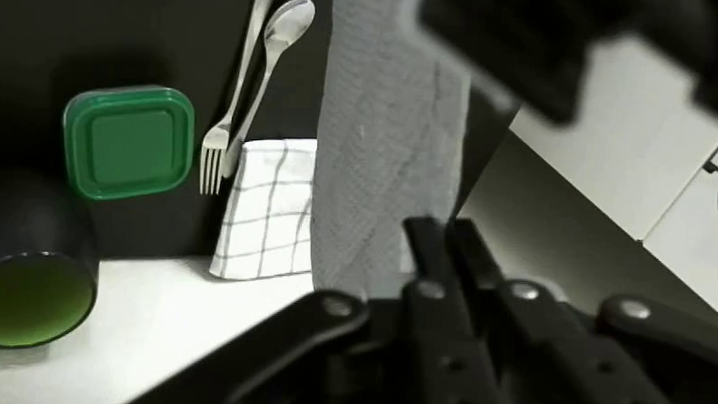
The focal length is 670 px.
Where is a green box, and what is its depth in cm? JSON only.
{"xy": [128, 143], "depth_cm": 47.7}
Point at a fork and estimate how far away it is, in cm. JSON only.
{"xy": [215, 141], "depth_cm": 54.7}
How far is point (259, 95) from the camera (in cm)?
53.2
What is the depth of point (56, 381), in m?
0.48
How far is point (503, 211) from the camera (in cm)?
79.4
